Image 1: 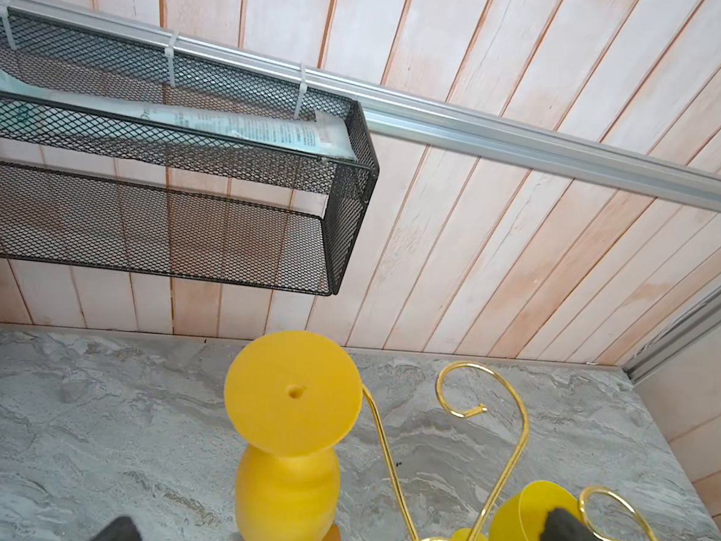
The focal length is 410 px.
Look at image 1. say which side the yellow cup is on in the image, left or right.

right

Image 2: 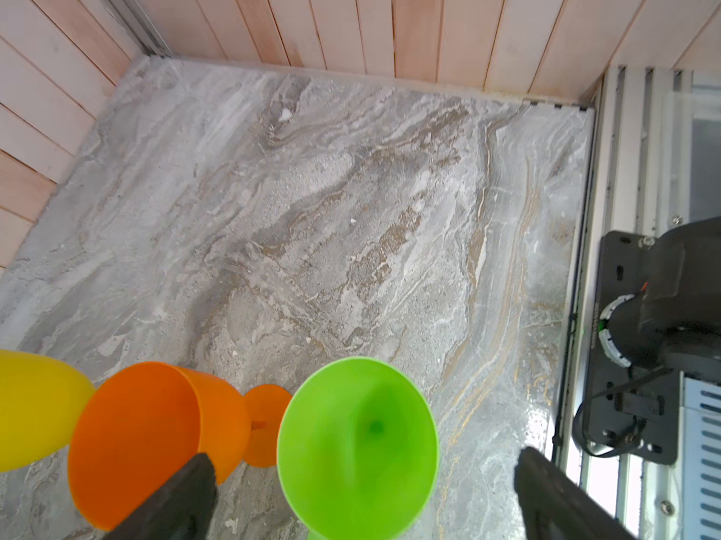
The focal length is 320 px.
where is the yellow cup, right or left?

left

